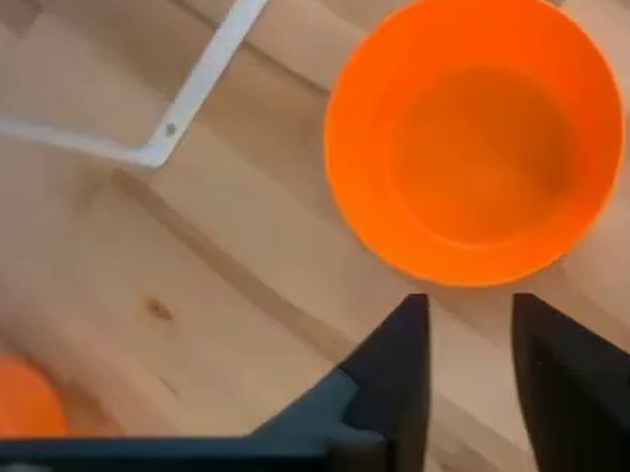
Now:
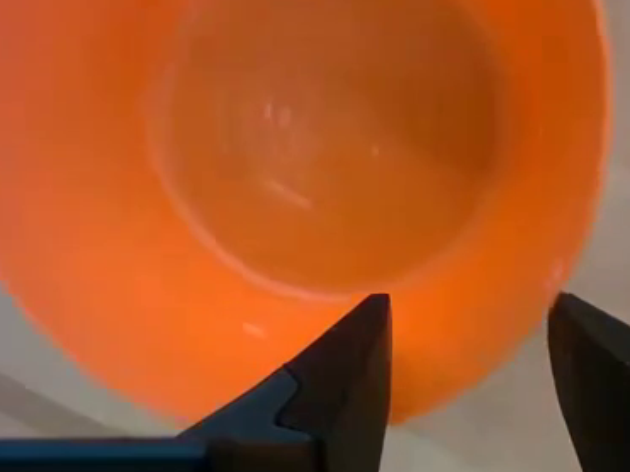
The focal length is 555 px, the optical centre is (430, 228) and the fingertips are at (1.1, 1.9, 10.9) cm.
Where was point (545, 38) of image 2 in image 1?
[598, 131]
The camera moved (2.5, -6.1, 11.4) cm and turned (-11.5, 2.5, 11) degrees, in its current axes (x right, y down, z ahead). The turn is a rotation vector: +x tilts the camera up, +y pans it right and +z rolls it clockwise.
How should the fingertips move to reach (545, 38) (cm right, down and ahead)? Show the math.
In image 1: (598, 131)
Lens distortion: small
Without the rotation = (598, 131) rotated by (11.5, -2.5, -11) degrees = (548, -18)
Shift in y = -18 - 38 = -56 px
Pixels from centre = -18 - 228 = -246 px
Depth = (focal length * move down - pixels from centre * move ahead) / shift = (555 * (-6.1) - (-246) * 11.4) / (-56) = (-3385.5 - (-2804.4)) / (-56) = -581.1 / (-56) = 10.4 cm
Right of the camera = (x - centre x) * depth / focal length = (545 - 430) * 10.4 / 555 = 2.2 cm
Down from the camera = (y - centre y) * depth / focal length = (38 - 228) * 10.4 / 555 = -3.6 cm
Offset = (right, down, depth) - fingertips = (2.2, -3.6, 10.4) - (1.1, 1.9, 10.9) = (1.1, -5.5, -0.5) cm
Between the fingers? no
